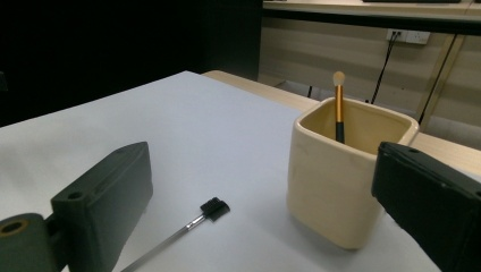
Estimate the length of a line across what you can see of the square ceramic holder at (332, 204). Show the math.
True span ≈ 12.9 cm
Edges: (310, 227), (366, 103)
Span in pixels = sqrt((366 - 310)^2 + (227 - 103)^2) = 136 px
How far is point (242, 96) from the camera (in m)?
0.52
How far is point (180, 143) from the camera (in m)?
0.38
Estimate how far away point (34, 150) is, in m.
0.38
